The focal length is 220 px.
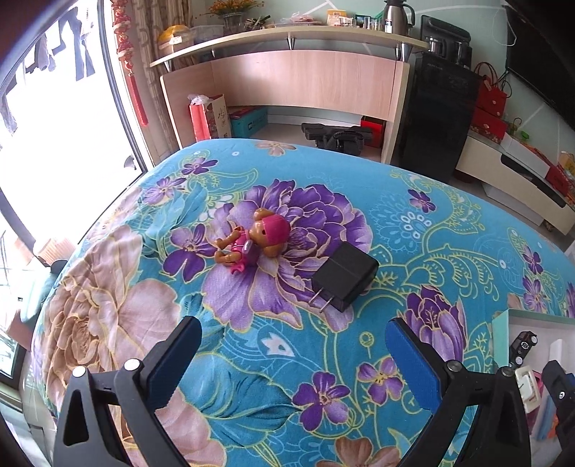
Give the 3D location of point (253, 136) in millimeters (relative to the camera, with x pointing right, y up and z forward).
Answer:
(-264, 815, 1367)

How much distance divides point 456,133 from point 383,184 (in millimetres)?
1004

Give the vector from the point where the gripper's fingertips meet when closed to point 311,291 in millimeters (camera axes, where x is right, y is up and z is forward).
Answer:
(19, -1, 75)

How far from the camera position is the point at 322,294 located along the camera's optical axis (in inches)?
7.70

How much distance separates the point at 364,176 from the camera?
30.5 cm

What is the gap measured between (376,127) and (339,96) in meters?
0.290

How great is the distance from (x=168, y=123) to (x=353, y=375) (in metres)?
1.512

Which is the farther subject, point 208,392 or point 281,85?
point 281,85

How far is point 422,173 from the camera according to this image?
40.72 inches

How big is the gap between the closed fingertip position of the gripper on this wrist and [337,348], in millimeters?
71

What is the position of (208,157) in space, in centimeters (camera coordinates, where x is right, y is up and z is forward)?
(-15.5, 17.7, 36.1)

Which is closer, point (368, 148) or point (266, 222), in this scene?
point (266, 222)

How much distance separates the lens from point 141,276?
0.690ft

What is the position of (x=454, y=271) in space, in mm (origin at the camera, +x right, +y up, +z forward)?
(191, -21, 208)

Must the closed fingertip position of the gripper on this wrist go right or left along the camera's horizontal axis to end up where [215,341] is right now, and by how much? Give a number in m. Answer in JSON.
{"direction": "left", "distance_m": 0.066}

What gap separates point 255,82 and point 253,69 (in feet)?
0.321

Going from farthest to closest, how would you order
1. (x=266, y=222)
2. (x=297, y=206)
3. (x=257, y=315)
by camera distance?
(x=297, y=206) > (x=266, y=222) > (x=257, y=315)

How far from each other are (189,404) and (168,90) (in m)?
1.427

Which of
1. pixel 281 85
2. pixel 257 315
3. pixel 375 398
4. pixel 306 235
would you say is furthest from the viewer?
pixel 281 85

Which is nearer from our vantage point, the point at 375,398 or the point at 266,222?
the point at 375,398

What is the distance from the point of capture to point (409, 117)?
85.4cm

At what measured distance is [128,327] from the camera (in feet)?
0.576

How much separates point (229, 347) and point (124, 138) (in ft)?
5.324

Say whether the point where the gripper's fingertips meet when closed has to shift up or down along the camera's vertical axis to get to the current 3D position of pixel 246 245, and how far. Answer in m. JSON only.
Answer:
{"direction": "up", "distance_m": 0.042}

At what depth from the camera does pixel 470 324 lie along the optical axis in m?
0.170

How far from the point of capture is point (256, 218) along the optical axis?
218mm

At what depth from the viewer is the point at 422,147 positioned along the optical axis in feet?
3.065
